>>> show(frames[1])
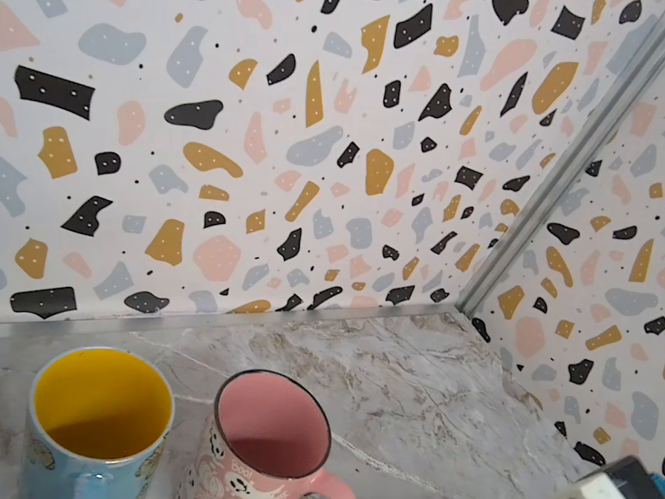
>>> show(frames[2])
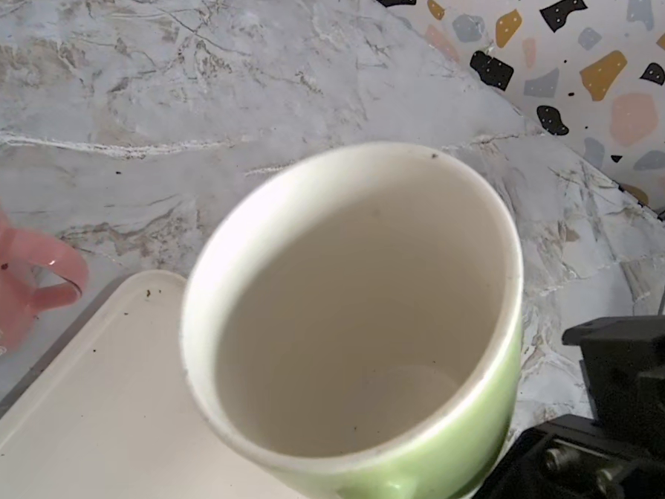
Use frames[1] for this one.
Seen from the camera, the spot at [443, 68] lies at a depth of 22 in.
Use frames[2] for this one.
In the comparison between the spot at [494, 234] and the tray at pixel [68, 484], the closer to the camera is the spot at [494, 234].
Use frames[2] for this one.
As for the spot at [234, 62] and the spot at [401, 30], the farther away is the spot at [401, 30].
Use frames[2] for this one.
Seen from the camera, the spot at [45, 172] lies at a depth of 16 in.
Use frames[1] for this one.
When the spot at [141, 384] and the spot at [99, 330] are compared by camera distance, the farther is the spot at [99, 330].
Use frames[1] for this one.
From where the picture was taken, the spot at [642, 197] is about 29 in away.
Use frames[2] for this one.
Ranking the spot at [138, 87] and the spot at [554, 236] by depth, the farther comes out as the spot at [554, 236].
